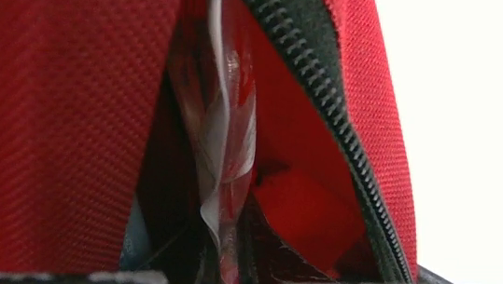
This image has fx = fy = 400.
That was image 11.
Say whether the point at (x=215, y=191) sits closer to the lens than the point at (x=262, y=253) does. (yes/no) No
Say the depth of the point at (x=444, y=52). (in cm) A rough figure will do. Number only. 45
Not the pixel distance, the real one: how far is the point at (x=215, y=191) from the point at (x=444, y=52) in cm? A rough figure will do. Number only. 42
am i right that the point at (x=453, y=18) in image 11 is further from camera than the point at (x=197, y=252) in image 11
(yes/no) Yes
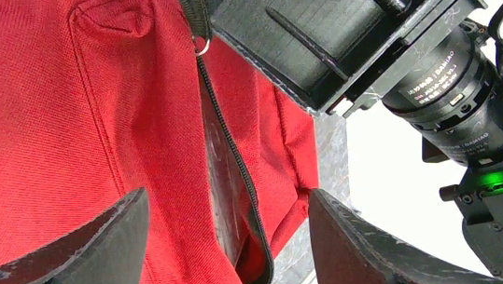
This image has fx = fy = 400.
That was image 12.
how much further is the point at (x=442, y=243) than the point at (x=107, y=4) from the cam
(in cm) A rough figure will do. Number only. 49
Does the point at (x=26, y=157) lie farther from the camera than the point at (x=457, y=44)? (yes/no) No
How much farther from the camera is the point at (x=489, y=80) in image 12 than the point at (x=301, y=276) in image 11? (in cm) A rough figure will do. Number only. 14
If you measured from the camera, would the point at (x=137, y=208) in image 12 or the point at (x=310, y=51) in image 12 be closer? point at (x=137, y=208) in image 12
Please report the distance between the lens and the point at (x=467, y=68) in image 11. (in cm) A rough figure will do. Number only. 46
